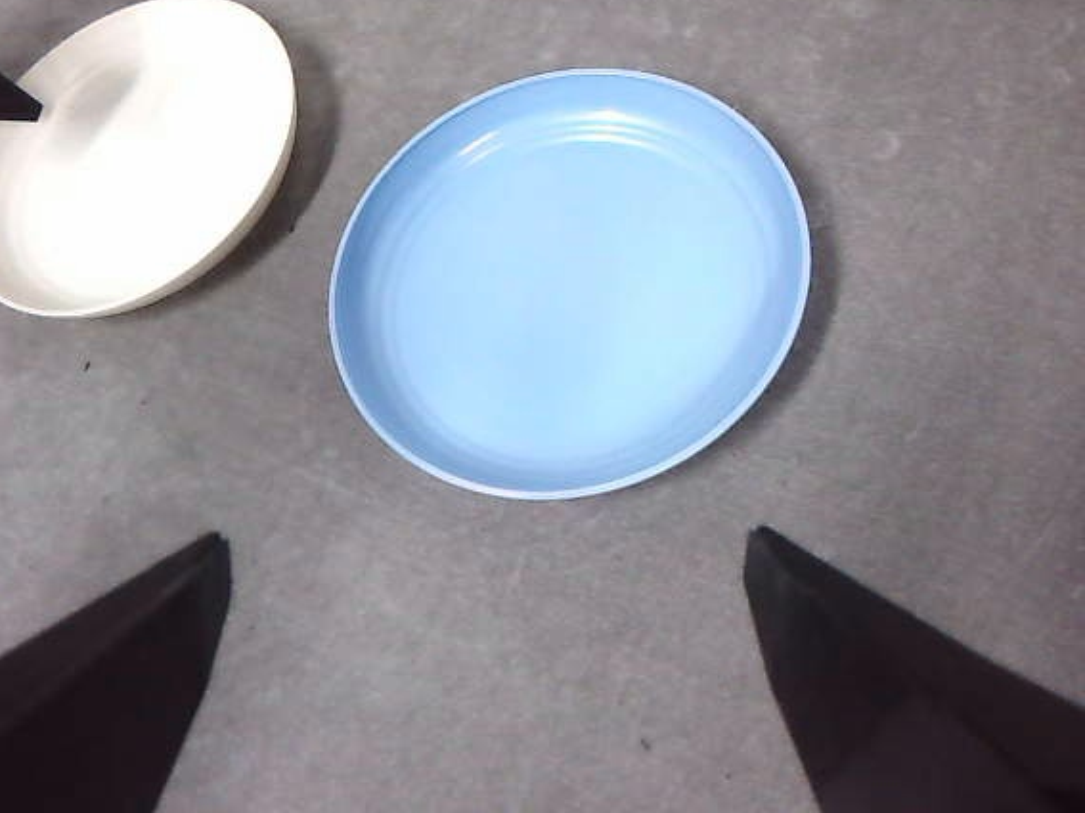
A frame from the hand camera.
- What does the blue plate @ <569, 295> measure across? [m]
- 0.196 meters
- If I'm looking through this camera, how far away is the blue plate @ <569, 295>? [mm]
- 371 millimeters
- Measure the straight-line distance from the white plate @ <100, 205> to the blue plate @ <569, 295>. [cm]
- 26.8 centimeters
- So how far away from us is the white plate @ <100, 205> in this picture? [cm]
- 46.8 centimeters
